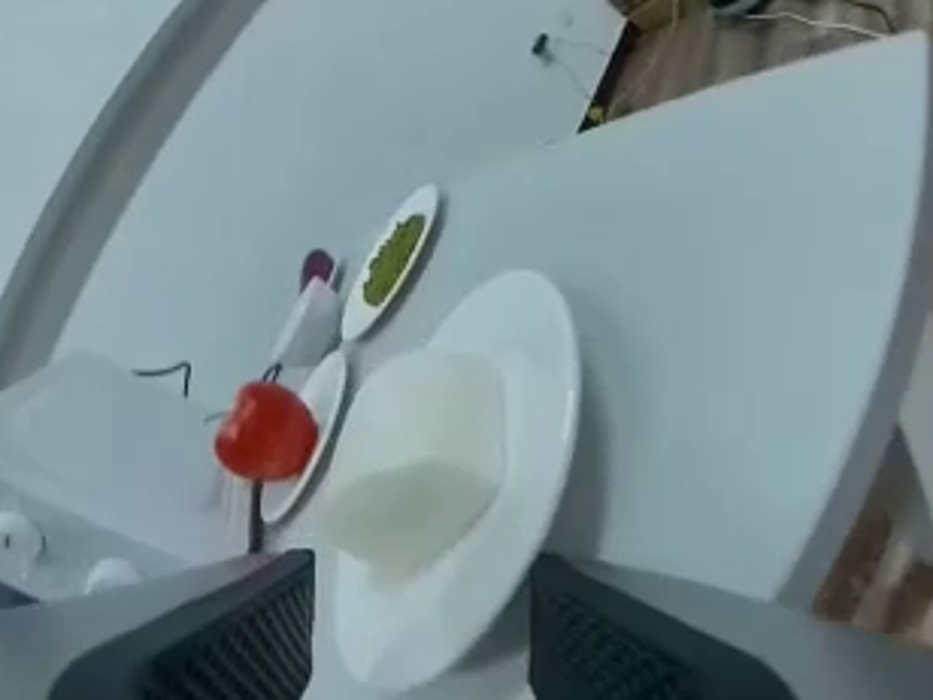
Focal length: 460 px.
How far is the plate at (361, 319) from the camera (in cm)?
39.7
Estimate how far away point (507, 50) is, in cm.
154.4
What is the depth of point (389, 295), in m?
0.356
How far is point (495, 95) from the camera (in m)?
1.547
